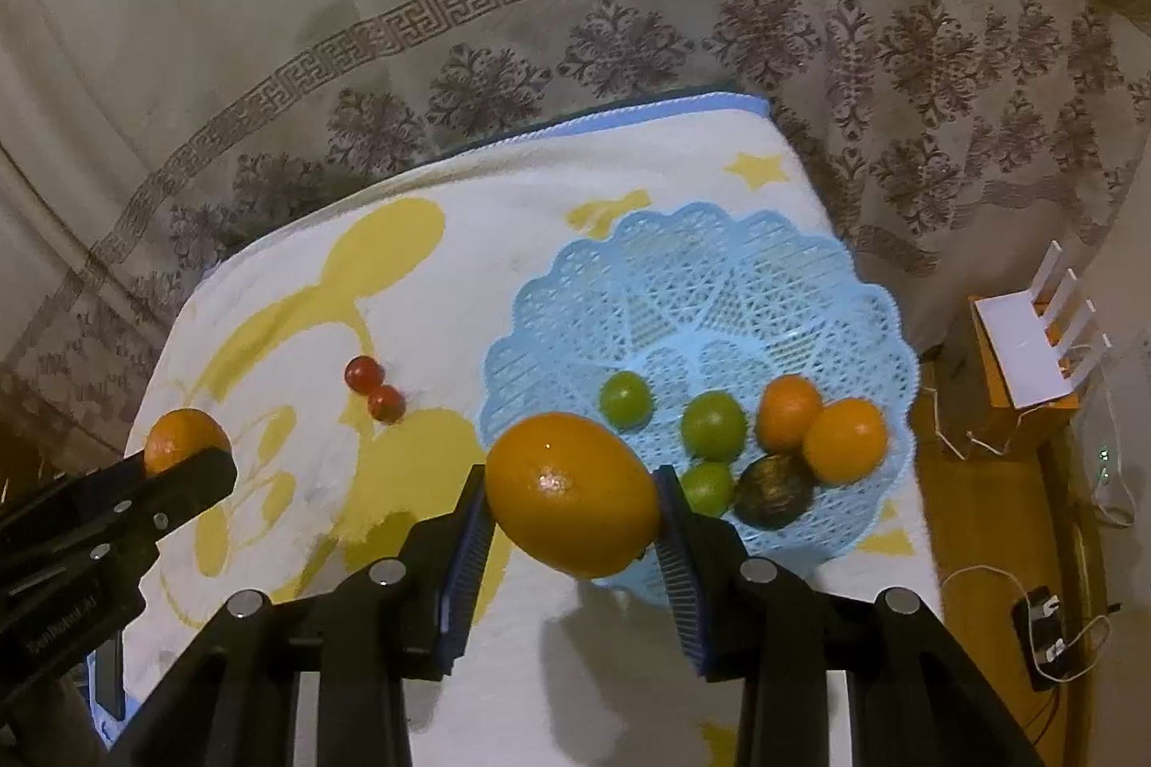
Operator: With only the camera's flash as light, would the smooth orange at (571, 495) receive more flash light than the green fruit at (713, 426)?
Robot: yes
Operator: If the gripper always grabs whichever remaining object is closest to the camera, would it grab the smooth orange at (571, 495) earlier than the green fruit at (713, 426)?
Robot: yes
